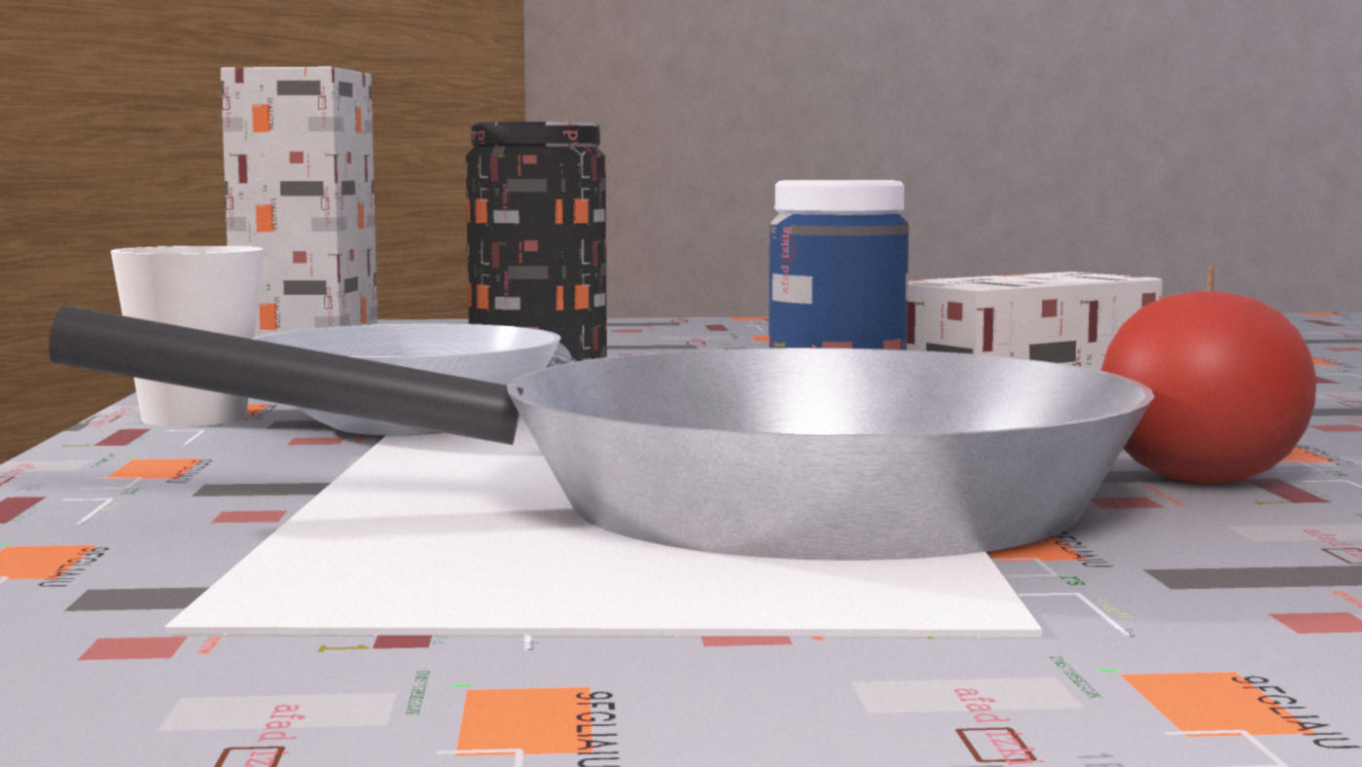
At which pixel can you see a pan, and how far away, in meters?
(714, 468), 0.517 meters

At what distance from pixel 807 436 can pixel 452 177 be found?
4.30 m

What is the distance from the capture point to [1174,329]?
0.64 metres

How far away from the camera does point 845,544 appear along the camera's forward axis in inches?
20.66

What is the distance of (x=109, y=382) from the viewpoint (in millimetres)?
3918

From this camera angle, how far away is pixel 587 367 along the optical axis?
0.68 m

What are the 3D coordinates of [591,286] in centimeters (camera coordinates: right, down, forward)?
(-5.5, -6.0, 100.4)

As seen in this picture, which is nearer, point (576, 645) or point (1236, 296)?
point (576, 645)

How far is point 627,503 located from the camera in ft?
1.80

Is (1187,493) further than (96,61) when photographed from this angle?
No

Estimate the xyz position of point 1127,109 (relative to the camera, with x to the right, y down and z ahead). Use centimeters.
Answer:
(100.9, -62.0, 368.9)

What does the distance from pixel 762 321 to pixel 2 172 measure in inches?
112.08

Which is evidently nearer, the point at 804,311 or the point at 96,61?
the point at 804,311

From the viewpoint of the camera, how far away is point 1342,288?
134.91 inches

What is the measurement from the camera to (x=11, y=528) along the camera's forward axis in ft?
1.92

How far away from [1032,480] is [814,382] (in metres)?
0.21

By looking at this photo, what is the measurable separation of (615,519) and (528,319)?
17.38 inches

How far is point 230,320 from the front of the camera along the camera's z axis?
81.2 cm
